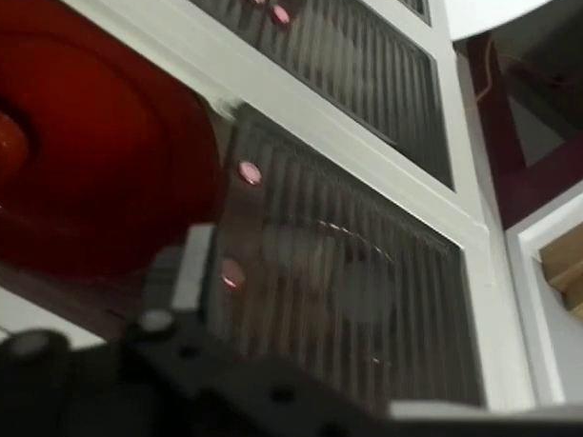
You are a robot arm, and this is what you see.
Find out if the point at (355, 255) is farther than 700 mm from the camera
no
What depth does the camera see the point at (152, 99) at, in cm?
45.3 cm
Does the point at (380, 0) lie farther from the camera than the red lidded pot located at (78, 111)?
yes
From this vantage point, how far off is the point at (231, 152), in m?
0.437 m
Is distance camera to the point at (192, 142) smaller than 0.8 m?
yes
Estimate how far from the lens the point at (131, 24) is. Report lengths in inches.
16.5 in
